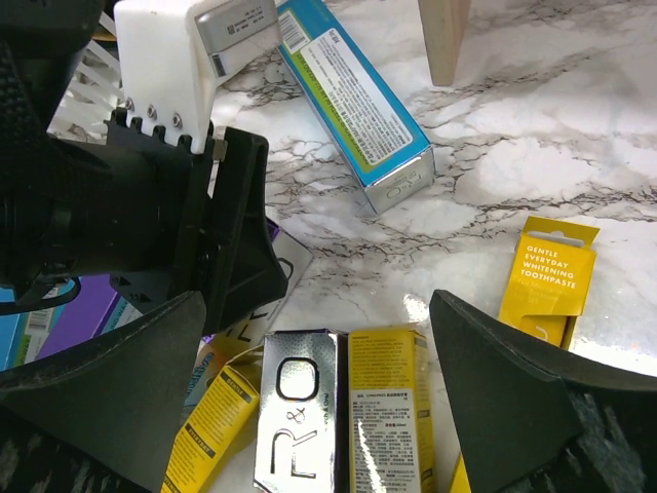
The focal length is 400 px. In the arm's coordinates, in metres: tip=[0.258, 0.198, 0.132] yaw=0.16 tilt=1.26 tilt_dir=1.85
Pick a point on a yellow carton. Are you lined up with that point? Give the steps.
Yellow carton: at (388, 359)
Spot straight below the gripper: (373, 335)
Gap right in the picture ≈ 0.007 m
Gap up in the picture ≈ -0.013 m
Picture right, in the arm's axes = (cos(yaw), sin(yaw)) = (cos(0.16), sin(0.16)) = (0.987, 0.159)
Picture up, in the arm's axes = (-sin(yaw), cos(yaw)) = (-0.159, 0.987)
Move = gap right · picture right + gap up · picture up = 0.007 · (0.987, 0.159) + (-0.013) · (-0.159, 0.987) = (0.009, -0.012) m
Target = tip + move = (0.258, 0.198) + (0.009, -0.012) = (0.267, 0.186) m
Distance to move = √(0.009² + (-0.012)²) = 0.015 m
Lined up (within 0.02 m)? 0.015 < 0.02, so yes
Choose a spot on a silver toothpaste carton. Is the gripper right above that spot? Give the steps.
Silver toothpaste carton: at (302, 451)
Spot straight below the gripper: (373, 335)
Gap right in the picture ≈ -0.040 m
Gap up in the picture ≈ -0.058 m
Picture right, in the arm's axes = (cos(yaw), sin(yaw)) = (cos(0.16), sin(0.16)) = (0.987, 0.159)
Picture up, in the arm's axes = (-sin(yaw), cos(yaw)) = (-0.159, 0.987)
Move = gap right · picture right + gap up · picture up = -0.040 · (0.987, 0.159) + (-0.058) · (-0.159, 0.987) = (-0.030, -0.064) m
Target = tip + move = (0.258, 0.198) + (-0.030, -0.064) = (0.228, 0.134) m
Distance to move = √((-0.030)² + (-0.064)²) = 0.071 m
Lined up (within 0.02 m)? 0.071 ≥ 0.02, so no
